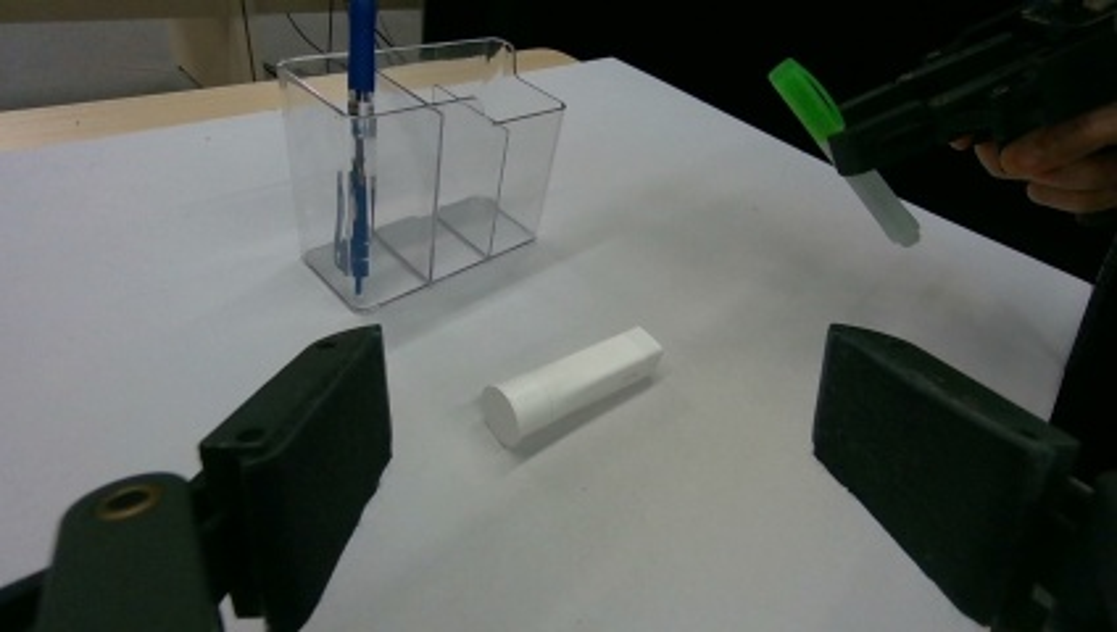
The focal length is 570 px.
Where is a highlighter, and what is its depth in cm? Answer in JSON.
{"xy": [810, 106], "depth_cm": 28.5}
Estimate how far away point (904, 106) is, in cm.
26.6
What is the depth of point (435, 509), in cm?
21.1
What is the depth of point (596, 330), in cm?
30.4
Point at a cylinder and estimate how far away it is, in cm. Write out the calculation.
Pixel: (572, 383)
Opposite edges: (559, 358), (585, 407)
Size in the image = sqrt((585 - 559)^2 + (407 - 358)^2) = 55 px
Actual size ≈ 2.4 cm
Depth = focal length * actual size / size in the image = 570 * 2.4 / 55 = 24.9 cm
